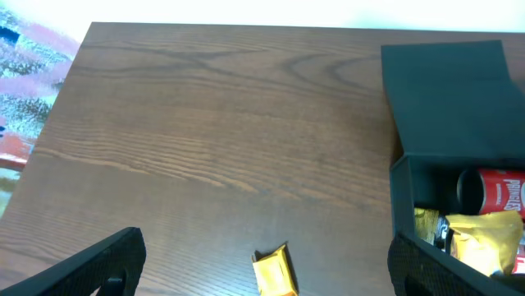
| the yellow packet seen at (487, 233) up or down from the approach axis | down |
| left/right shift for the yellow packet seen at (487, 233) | right 8 in |
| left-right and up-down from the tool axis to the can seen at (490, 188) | right 11 in / down 5 in |
